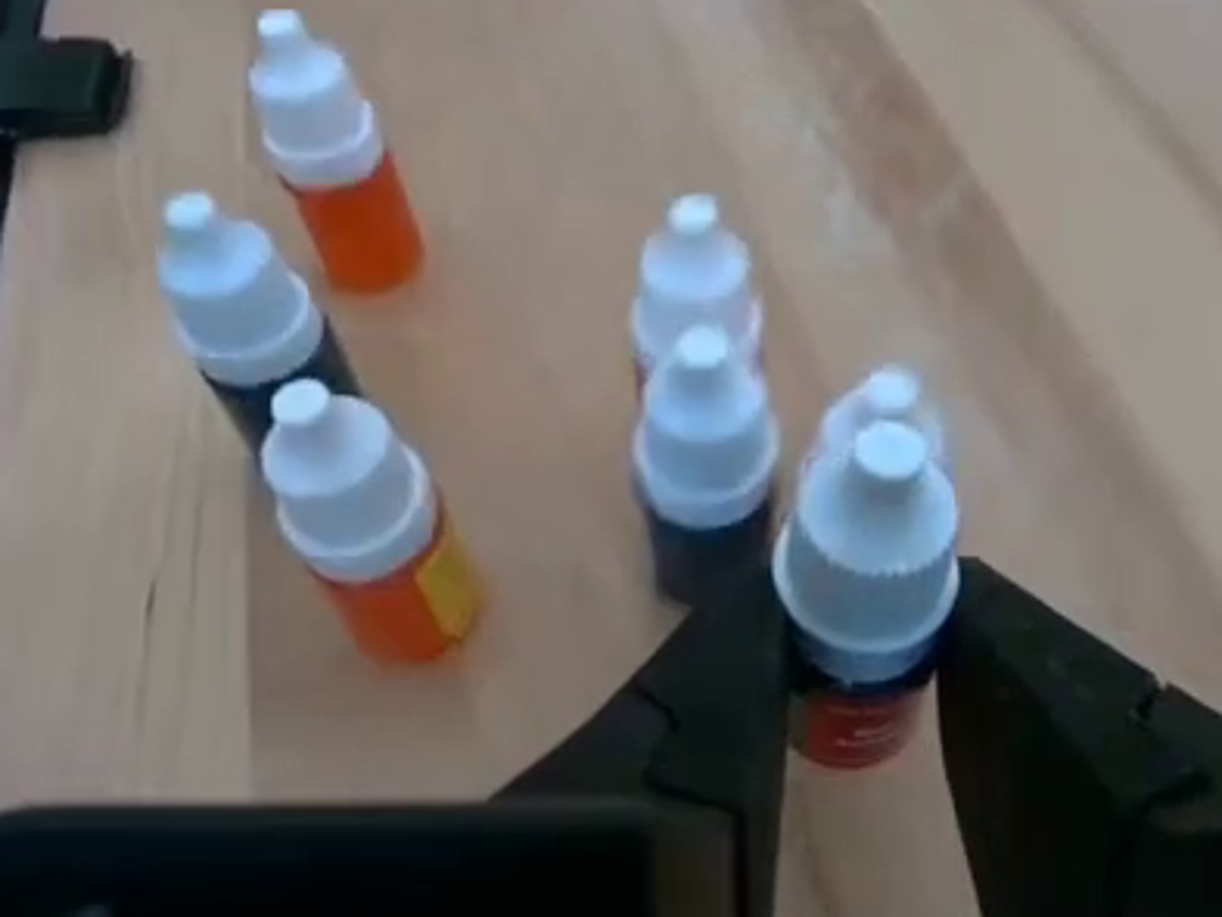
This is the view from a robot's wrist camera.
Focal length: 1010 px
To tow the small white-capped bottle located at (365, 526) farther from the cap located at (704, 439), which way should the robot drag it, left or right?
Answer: left
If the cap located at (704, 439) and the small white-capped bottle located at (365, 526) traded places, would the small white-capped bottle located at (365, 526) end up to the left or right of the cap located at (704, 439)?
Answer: right
